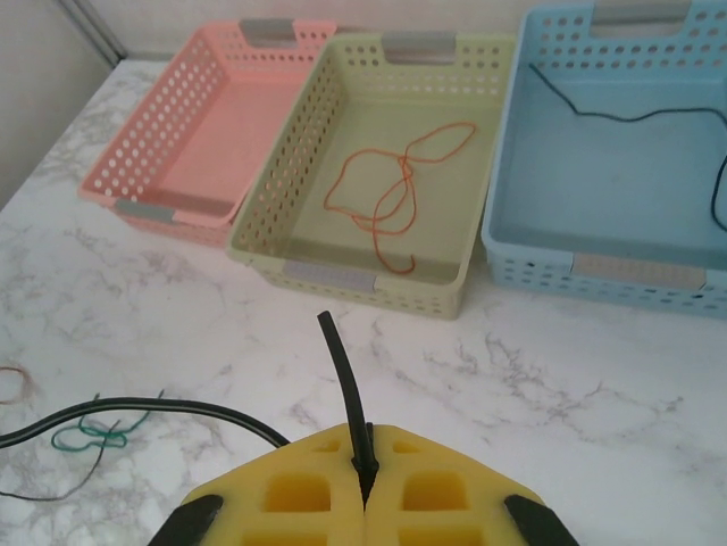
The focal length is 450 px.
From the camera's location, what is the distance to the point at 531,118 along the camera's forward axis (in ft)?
1.574

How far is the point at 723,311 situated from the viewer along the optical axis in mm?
330

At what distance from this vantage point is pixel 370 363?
1.309 feet

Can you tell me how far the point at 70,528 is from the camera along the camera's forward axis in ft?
1.287

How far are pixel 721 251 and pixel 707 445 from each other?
15.9 cm

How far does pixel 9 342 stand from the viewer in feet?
1.681

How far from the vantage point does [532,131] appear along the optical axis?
0.472 meters

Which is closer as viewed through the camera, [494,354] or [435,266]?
[494,354]

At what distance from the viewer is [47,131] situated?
0.731 meters

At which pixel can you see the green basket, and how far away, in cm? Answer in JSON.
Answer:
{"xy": [284, 171], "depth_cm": 45.9}

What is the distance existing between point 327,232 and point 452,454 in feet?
1.335

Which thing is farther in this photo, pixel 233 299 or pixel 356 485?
pixel 233 299

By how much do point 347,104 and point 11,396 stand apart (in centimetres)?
49.9

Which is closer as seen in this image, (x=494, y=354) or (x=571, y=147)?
(x=494, y=354)

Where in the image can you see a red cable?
[408,172]

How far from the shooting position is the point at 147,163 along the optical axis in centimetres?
55.0

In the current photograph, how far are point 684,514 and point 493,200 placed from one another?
0.251 metres

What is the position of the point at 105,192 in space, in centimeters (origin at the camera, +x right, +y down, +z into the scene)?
(-29.4, -9.5, 50.7)

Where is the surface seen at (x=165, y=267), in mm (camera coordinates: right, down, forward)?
(-226, -10, 510)
